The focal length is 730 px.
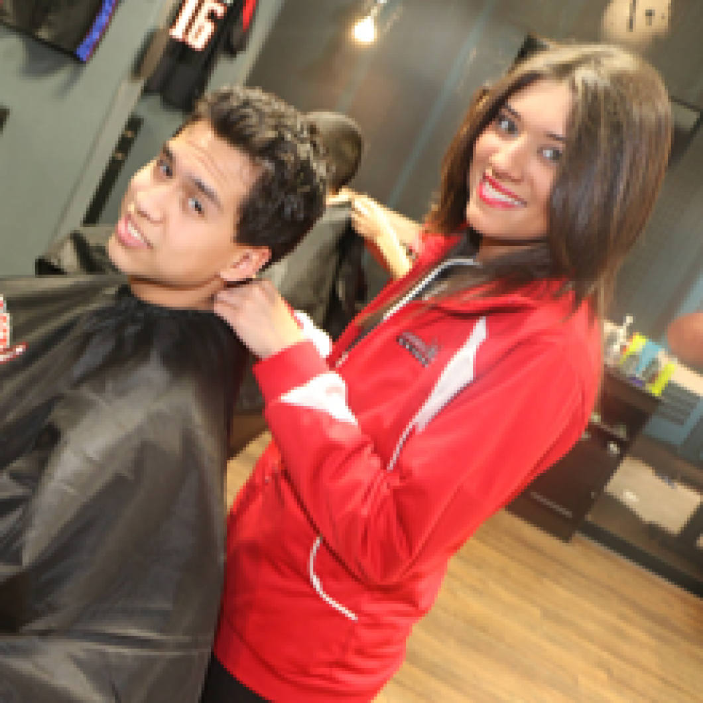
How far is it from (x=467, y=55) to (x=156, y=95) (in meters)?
1.82

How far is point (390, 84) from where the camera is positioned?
4355 mm

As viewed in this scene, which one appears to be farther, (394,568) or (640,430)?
(640,430)

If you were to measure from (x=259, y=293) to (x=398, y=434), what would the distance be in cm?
33

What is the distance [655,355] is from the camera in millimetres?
4715

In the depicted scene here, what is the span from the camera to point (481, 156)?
3.79 feet

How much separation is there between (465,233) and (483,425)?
0.52 m

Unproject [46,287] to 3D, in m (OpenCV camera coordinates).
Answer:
(-0.60, -0.13, 1.44)

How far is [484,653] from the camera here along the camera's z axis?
3166 millimetres

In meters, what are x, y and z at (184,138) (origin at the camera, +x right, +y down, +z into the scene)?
(-0.28, -0.36, 1.21)

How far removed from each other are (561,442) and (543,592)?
10.7 ft

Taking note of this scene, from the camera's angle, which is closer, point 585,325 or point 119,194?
point 585,325

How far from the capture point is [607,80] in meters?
0.98

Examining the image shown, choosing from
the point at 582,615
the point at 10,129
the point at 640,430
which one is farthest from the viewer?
the point at 640,430

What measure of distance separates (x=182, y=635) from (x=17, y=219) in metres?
2.92

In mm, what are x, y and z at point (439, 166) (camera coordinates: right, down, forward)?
(547, -1154, 4527)

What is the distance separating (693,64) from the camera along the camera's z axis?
4.38m

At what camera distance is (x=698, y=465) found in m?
4.80

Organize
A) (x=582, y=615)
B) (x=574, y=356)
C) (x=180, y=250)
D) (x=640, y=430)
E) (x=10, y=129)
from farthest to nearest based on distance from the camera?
(x=640, y=430) > (x=582, y=615) > (x=10, y=129) > (x=180, y=250) > (x=574, y=356)

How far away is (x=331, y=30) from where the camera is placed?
4.31 meters

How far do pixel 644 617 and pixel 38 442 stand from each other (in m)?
4.05

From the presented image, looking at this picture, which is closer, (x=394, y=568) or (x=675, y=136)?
(x=394, y=568)

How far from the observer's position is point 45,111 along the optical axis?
326cm
